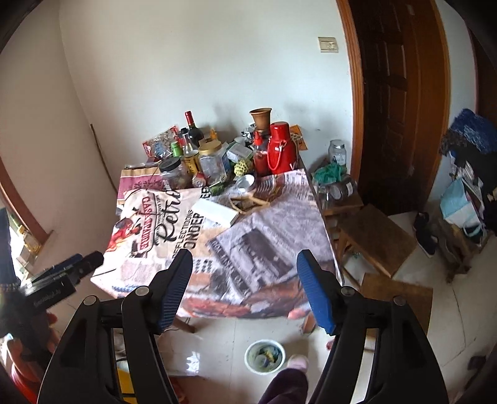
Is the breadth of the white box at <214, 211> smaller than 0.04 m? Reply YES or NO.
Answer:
NO.
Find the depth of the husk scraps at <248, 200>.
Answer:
57.9 cm.
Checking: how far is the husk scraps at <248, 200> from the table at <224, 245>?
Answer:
16.1 cm.
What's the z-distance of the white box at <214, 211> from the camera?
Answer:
58.2 cm.
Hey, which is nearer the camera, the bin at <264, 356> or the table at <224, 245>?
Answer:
The table.
